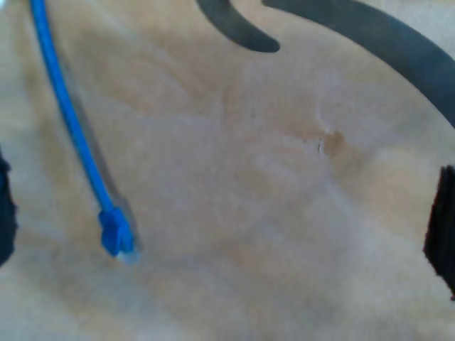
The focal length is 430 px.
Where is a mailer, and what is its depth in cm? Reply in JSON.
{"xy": [270, 214], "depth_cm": 26.0}
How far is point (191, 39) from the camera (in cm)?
22.6
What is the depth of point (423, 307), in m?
0.285
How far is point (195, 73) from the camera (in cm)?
23.2
